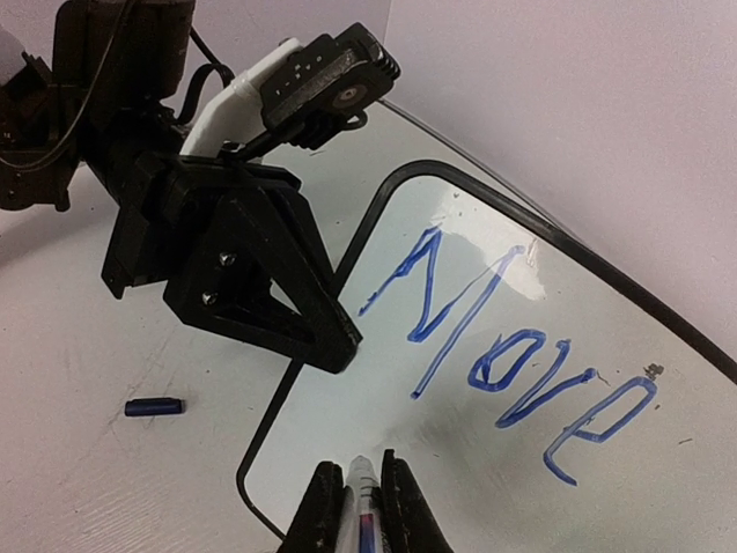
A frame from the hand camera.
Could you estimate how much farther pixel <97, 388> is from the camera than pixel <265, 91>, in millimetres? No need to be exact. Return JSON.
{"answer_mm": 109}
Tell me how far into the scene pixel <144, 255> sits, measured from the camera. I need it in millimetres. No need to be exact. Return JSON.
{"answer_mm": 141}
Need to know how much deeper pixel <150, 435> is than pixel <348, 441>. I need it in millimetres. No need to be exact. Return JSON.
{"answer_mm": 68}
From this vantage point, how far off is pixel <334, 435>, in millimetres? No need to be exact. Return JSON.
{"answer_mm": 172}
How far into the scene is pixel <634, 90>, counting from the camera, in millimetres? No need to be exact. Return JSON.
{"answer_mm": 357}
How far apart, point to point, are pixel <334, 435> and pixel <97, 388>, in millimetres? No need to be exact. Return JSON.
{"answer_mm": 208}
